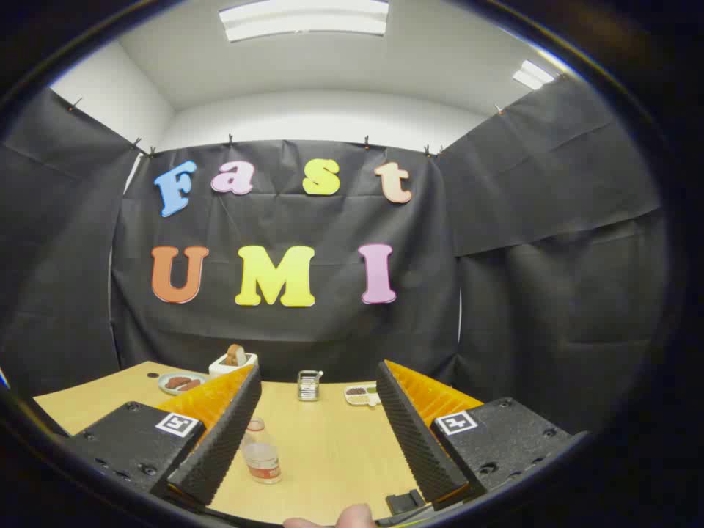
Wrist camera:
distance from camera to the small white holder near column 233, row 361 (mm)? 620 mm or so.
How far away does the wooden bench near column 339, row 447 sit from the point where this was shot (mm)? 402 mm.
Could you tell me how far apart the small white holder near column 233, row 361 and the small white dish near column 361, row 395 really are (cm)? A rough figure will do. Just about 44 cm.
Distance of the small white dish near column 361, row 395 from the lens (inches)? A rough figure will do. About 27 in.
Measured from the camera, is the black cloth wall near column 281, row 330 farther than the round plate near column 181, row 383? yes
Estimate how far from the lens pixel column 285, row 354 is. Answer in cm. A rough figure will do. About 90 cm from the camera.
